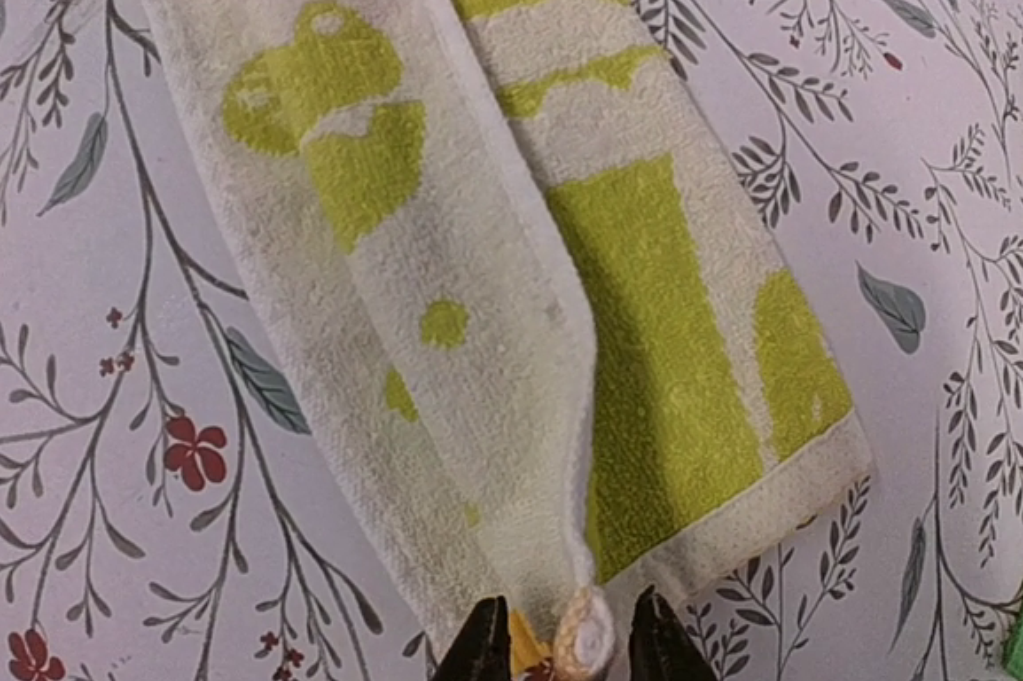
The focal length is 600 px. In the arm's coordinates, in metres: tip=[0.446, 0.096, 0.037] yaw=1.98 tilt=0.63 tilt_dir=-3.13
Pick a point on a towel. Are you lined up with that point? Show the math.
Towel: at (460, 208)
Where the gripper would land if lowered straight down: (565, 613)
Offset right in the picture ~ -0.015 m
Offset up in the picture ~ 0.078 m
Picture right, in the arm's axes = (cos(yaw), sin(yaw)) = (cos(1.98), sin(1.98)) = (-0.398, 0.917)
Picture up, in the arm's axes = (-sin(yaw), cos(yaw)) = (-0.917, -0.398)
Move = offset right * picture right + offset up * picture up = -0.015 * (-0.398, 0.917) + 0.078 * (-0.917, -0.398) = (-0.066, -0.045) m
New position = tip + move = (0.446, 0.096) + (-0.066, -0.045) = (0.380, 0.051) m
Distance to move = sqrt((-0.066)**2 + (-0.045)**2) = 0.080 m
Lined up (within 0.02 m)? 0.080 >= 0.02, so no
